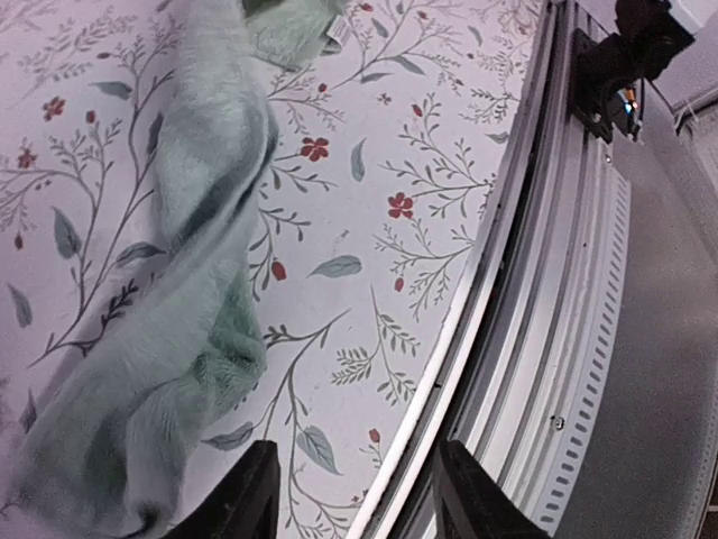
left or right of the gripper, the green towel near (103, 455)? Left
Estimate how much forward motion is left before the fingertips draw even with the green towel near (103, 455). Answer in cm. ~2.3 cm
